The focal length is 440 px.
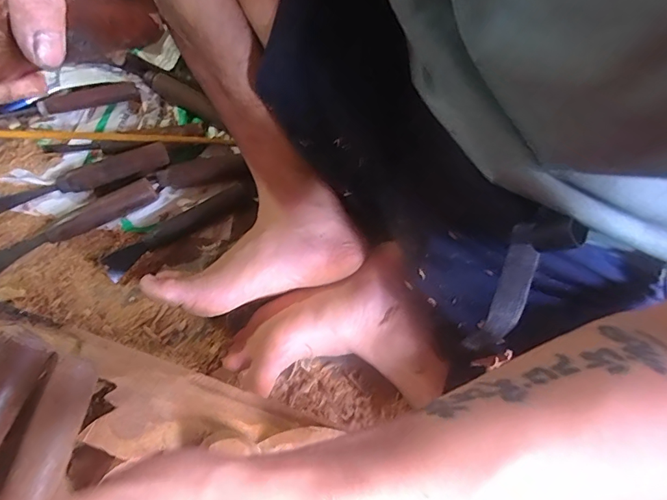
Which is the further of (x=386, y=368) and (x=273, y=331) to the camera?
(x=386, y=368)

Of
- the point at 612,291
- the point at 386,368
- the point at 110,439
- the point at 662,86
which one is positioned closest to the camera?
the point at 662,86

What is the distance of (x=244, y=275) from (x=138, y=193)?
0.580ft

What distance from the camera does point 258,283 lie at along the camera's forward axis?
1.350 feet

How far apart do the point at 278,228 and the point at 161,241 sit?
15.4 centimetres

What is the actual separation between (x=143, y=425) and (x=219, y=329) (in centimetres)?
20.8

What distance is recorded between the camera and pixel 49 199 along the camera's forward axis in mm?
468

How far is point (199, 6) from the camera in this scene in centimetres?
37.5

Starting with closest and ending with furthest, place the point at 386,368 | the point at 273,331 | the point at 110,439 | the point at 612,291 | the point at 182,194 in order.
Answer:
the point at 110,439 < the point at 612,291 < the point at 273,331 < the point at 386,368 < the point at 182,194

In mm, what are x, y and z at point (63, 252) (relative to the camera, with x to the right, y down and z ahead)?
(-307, 2, 459)

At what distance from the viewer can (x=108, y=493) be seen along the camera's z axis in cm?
10.6

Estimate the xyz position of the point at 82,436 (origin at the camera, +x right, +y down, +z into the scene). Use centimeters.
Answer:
(-14.2, 10.5, 22.4)

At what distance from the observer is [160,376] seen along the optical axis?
274 mm

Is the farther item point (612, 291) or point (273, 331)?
point (273, 331)

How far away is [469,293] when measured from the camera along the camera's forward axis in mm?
381

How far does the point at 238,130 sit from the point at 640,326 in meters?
0.349

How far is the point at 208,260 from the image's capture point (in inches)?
19.04

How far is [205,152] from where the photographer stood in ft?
1.724

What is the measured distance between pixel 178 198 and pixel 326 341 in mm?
247

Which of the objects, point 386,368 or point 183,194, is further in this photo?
point 183,194

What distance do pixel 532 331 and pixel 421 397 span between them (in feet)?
0.397

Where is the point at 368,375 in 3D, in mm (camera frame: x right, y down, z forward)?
(33, 131, 459)

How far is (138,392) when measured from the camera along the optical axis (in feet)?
0.840
